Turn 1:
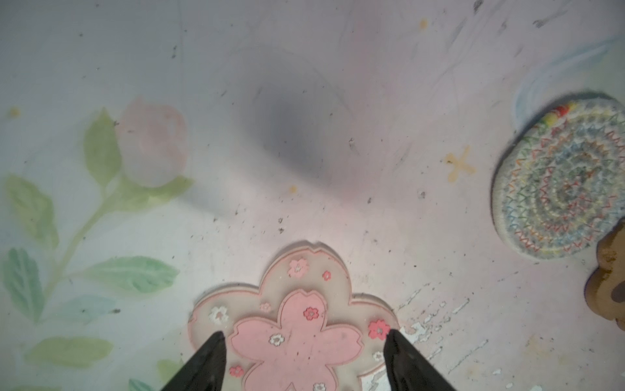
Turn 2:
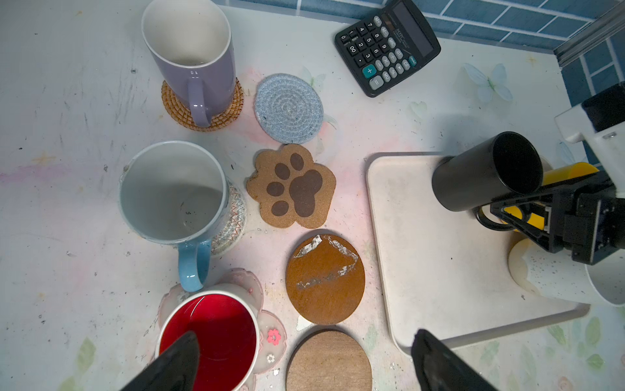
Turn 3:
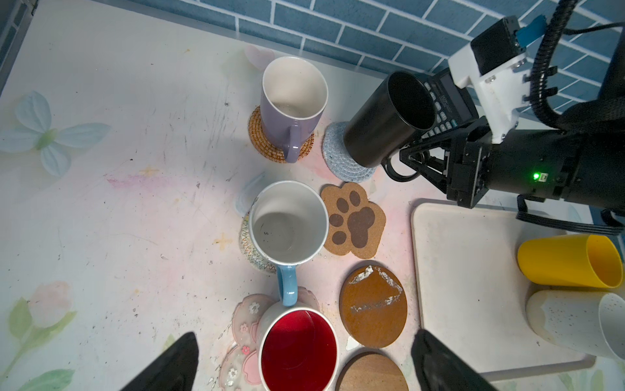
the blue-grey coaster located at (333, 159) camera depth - 14.7 inches
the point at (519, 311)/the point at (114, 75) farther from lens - the point at (519, 311)
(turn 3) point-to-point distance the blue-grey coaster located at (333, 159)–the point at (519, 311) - 17.3 inches
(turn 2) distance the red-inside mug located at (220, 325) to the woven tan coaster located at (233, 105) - 10.7 inches
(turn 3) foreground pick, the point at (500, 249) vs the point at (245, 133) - the point at (245, 133)
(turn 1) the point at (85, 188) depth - 4.9 inches
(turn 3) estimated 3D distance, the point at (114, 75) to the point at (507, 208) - 29.2 inches
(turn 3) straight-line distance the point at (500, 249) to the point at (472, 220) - 3.1 inches
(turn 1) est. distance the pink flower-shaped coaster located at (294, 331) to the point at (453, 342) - 5.4 inches
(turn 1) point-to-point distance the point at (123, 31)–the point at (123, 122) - 1.6 inches
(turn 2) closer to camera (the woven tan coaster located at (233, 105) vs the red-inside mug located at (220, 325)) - the red-inside mug
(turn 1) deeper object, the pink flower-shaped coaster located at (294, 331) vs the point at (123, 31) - the pink flower-shaped coaster located at (294, 331)
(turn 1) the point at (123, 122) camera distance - 4.7 inches
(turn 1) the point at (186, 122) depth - 4.8 inches
